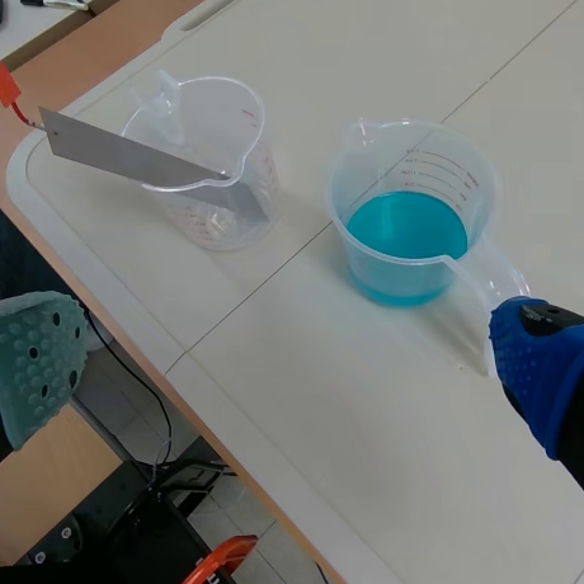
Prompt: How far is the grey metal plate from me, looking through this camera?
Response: Approximately 273 mm.

